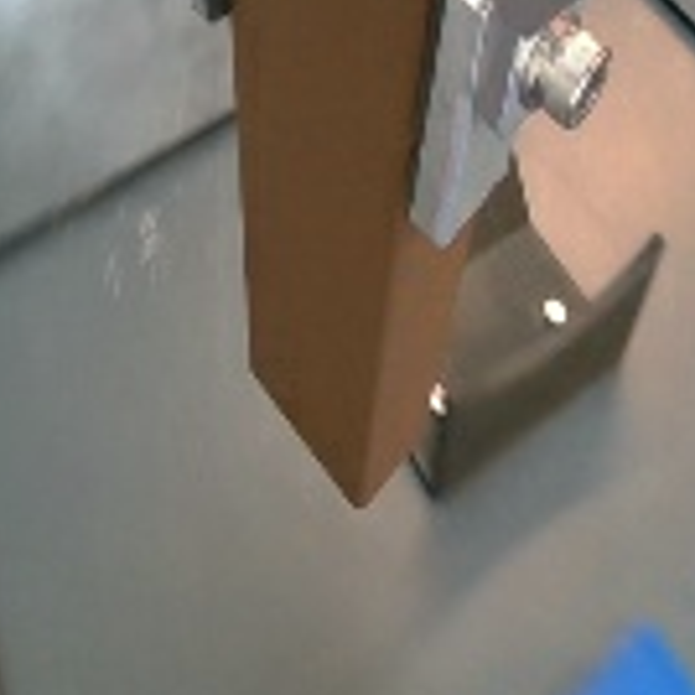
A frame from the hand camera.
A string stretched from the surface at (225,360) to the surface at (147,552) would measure 3.4 inches.
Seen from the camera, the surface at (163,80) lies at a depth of 19.0 inches.
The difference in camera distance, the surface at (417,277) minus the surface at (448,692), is -7.8 inches.
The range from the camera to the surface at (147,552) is 15.5 inches.
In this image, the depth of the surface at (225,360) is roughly 17.3 inches.
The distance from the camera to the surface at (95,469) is 16.2 inches.
